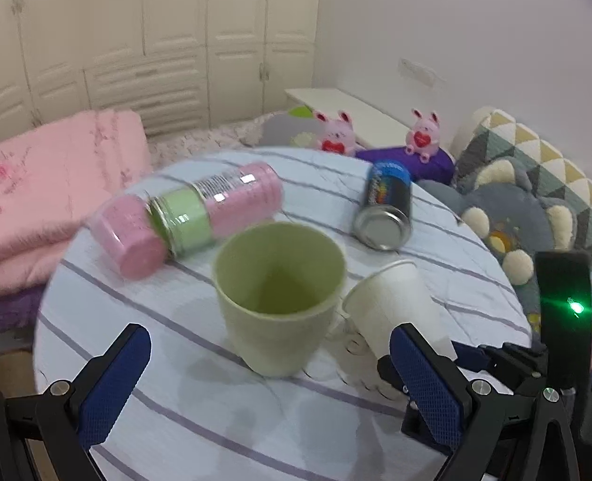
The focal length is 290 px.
Along the camera's viewing axis, the striped counter near [199, 426] is 171 mm out.
Along the camera's viewing axis, the point at [85, 26] is 976 mm out.
Along the camera's viewing axis, the point at [67, 196] is 608 mm out.
Along the camera's viewing axis, the point at [196, 361] is 209 mm out.
Along the camera's viewing axis, the point at [423, 84] is 1156 mm out.
Along the camera's viewing axis, the point at [417, 336] is 98 mm out.
Looking through the camera, the point at [299, 131] is about 1164 mm away.
The real-world distance between the point at [99, 185] and the striped counter near [199, 426] is approximately 764 mm.
